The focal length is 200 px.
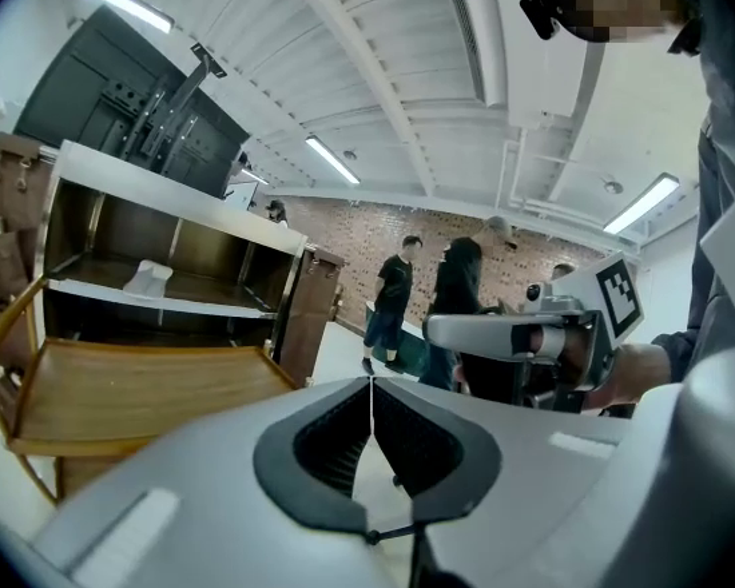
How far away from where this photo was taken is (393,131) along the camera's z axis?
2207mm

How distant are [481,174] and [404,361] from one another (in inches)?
113.98

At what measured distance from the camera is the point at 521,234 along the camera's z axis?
101.73 inches

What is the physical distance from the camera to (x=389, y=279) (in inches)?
86.83

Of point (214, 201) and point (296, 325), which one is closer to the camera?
point (214, 201)

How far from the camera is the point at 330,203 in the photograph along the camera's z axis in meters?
4.400

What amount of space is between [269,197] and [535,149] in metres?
6.115

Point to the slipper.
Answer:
(149, 278)

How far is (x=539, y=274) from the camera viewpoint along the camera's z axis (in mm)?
2428

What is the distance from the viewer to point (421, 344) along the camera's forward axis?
8.552ft

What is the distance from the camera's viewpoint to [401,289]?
2.227m

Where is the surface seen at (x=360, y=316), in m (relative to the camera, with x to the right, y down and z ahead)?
(-0.136, 0.408, 3.699)

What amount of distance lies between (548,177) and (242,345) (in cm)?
344.0

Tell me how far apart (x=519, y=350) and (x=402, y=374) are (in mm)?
2733

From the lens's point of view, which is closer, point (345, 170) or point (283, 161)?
point (345, 170)

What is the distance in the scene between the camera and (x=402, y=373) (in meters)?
2.633

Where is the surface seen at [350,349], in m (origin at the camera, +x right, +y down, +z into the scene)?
(-0.236, 0.783, 2.792)

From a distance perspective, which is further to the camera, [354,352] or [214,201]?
[354,352]
